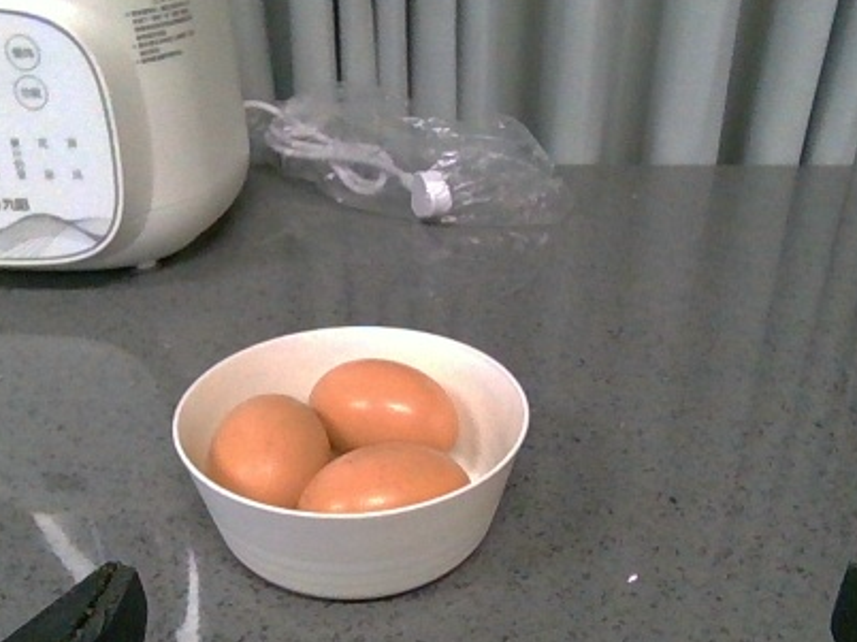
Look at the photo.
Moving forward 200 millimetres along where it's aimed, does the hand stay short of the bowl near [359, 547]? Reply YES or NO. -> NO
Is the bowl near [359, 547] left or right of the gripper, and by how much, in mm? -> 22 millimetres to the left
